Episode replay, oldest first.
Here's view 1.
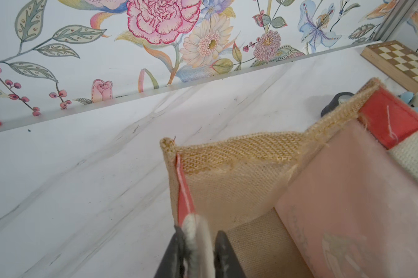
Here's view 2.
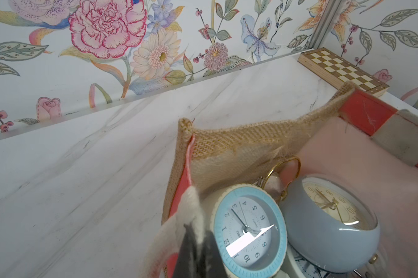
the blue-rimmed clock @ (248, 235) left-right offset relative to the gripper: Right by 4.4 cm.
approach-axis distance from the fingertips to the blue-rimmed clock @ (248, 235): 6.7 cm.
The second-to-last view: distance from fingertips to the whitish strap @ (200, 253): 1.1 cm.
